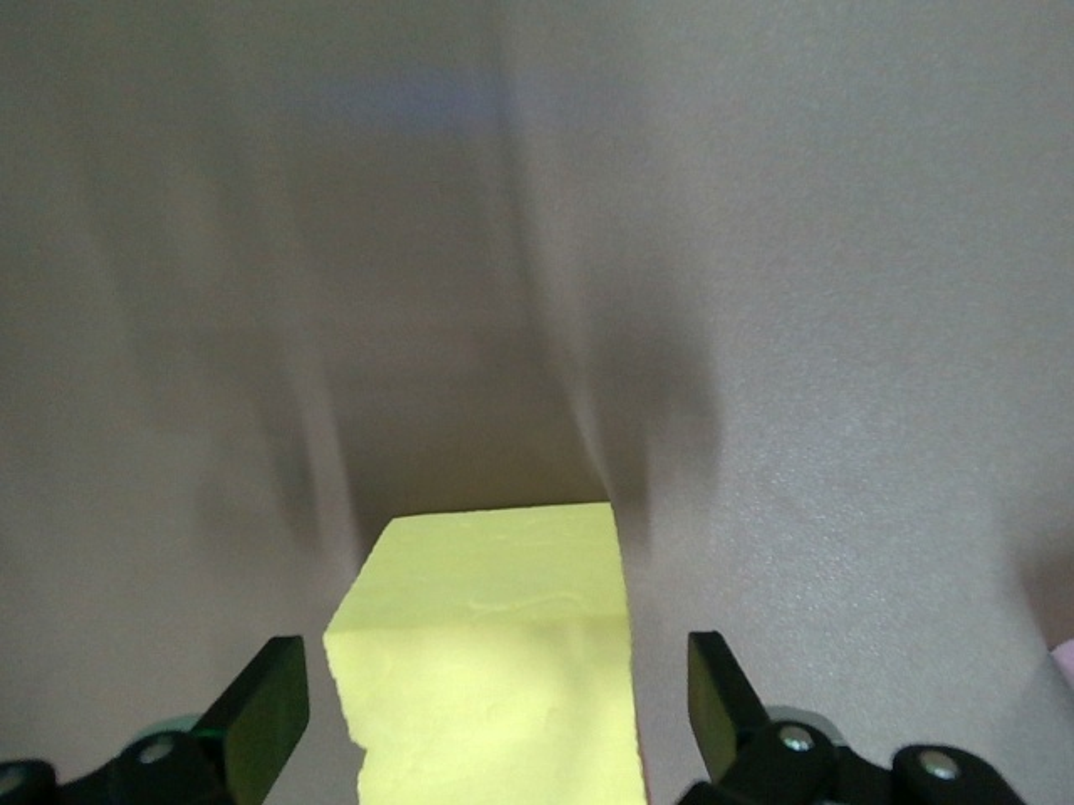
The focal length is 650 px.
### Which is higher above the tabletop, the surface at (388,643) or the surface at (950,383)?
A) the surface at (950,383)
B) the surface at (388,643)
B

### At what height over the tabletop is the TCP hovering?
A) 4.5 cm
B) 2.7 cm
B

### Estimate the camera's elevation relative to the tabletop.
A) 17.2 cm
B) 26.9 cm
A

